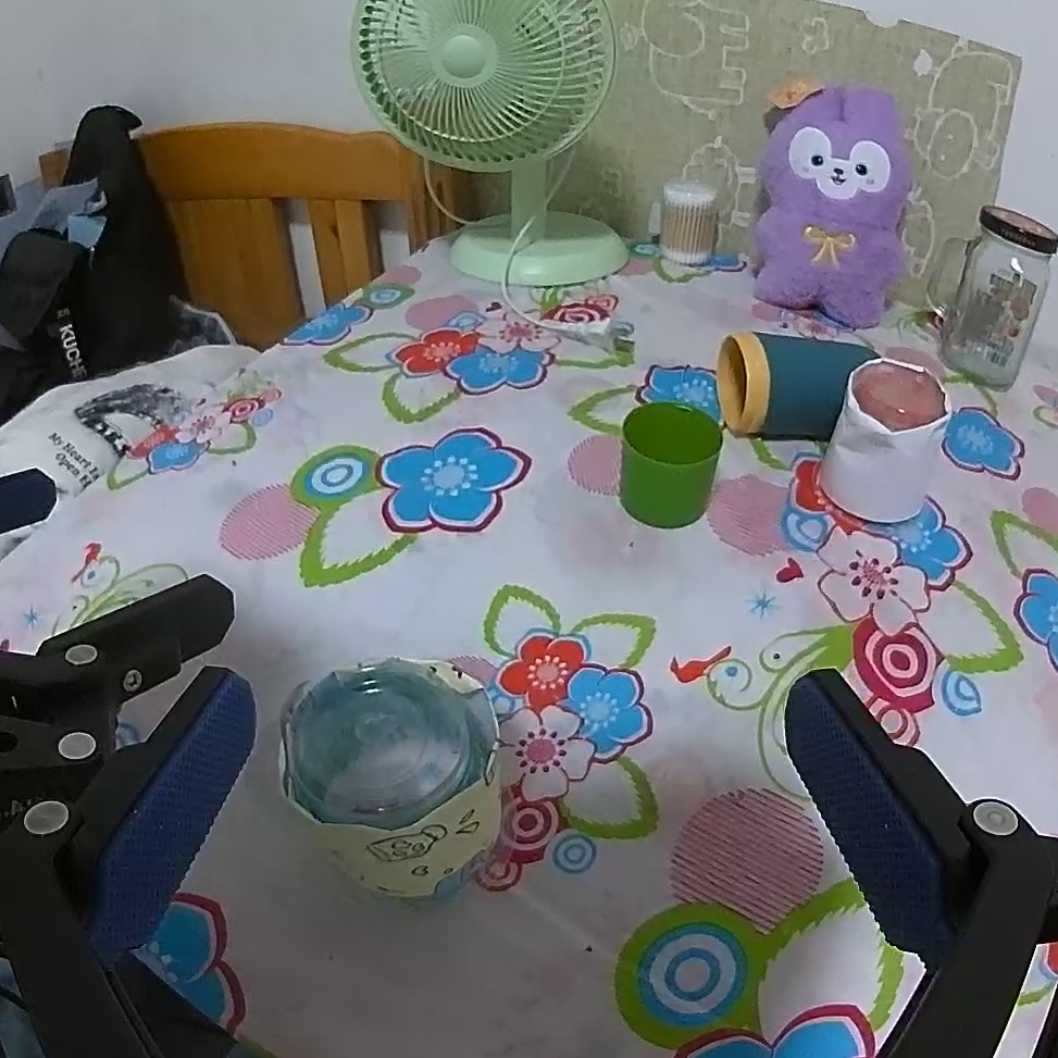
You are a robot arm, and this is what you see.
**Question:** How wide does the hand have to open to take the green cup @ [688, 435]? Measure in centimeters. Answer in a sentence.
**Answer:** The real-world width of the green cup @ [688, 435] is close to 4.7 cm.

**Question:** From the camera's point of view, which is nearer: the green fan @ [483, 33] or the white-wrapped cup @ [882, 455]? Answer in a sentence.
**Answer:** Comparing the green fan @ [483, 33] and the white-wrapped cup @ [882, 455], the smaller distance from the camera belongs to the white-wrapped cup.

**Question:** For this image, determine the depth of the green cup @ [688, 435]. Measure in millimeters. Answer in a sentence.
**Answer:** The range from the camera to the green cup @ [688, 435] is 350 mm.

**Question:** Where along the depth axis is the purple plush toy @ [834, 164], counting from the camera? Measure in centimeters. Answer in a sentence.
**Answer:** Along the camera's viewing axis, the purple plush toy @ [834, 164] is 47.8 cm out.

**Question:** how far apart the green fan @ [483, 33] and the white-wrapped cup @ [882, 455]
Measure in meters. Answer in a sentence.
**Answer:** A straight line from the green fan @ [483, 33] to the white-wrapped cup @ [882, 455] would be 0.399 m long.

